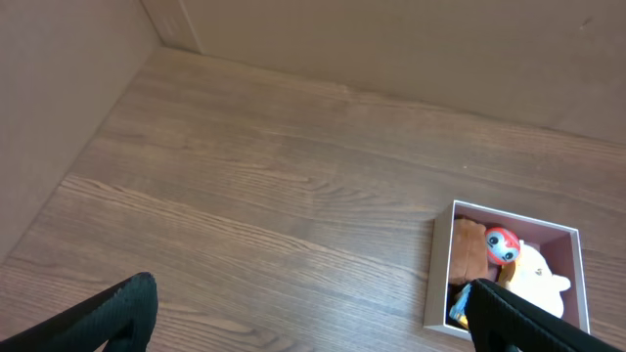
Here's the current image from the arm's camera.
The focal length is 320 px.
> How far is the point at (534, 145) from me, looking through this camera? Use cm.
Its depth is about 66.7 cm.
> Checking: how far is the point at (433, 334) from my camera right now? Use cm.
50.5 cm or so.
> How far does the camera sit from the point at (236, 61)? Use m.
Around 0.767 m.
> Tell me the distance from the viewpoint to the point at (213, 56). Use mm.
Roughly 772 mm from the viewpoint.
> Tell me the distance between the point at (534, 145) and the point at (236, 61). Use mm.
roughly 697 mm
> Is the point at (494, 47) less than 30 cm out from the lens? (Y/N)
N
